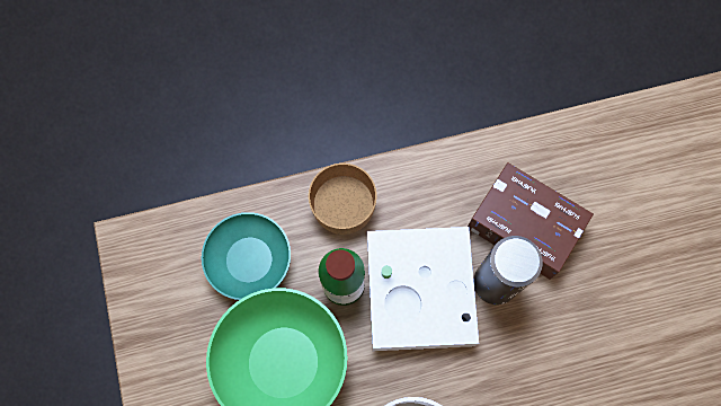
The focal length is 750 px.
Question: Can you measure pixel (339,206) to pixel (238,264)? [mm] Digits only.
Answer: 140

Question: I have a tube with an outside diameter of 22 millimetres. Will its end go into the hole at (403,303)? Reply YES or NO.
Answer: YES

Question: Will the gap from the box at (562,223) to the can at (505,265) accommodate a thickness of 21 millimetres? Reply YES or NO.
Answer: NO

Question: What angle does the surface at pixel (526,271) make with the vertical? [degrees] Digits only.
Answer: 90

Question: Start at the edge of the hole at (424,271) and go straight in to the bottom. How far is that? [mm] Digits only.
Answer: 8

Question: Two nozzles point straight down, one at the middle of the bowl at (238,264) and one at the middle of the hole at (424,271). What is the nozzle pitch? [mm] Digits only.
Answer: 208

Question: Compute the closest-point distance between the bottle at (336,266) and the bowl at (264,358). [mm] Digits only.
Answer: 14

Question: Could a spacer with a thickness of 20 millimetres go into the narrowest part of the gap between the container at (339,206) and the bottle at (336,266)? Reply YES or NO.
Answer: YES

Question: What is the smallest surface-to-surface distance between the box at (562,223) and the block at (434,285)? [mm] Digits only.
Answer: 7

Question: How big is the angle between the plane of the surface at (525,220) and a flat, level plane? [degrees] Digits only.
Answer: 0

